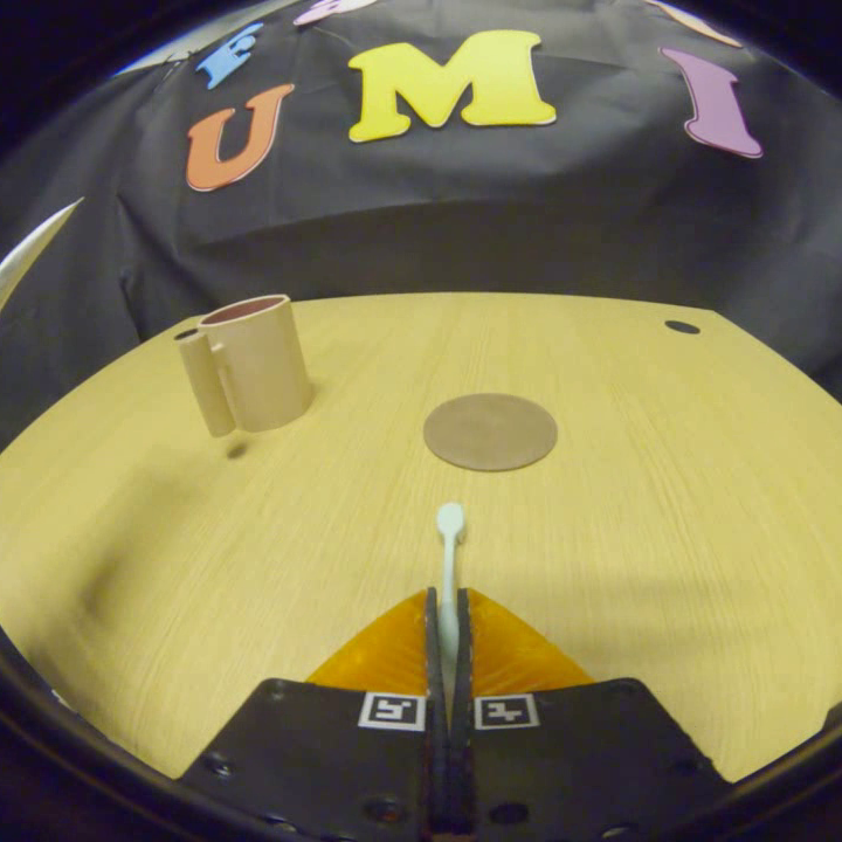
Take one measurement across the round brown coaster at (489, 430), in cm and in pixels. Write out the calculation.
Physical span: about 9.1 cm
Edges: (423, 432), (557, 432)
Apparent span = 557 - 423 = 134 px
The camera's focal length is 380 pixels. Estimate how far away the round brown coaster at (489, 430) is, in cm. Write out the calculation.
Depth = focal length * physical span / apparent span = 380 * 9.1 / 134 = 25.8 cm
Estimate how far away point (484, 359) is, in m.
0.356
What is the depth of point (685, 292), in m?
0.500
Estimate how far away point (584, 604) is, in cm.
14.1
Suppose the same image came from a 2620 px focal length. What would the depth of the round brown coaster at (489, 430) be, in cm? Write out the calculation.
Depth = focal length * physical span / apparent span = 2620 * 9.1 / 134 = 177.9 cm
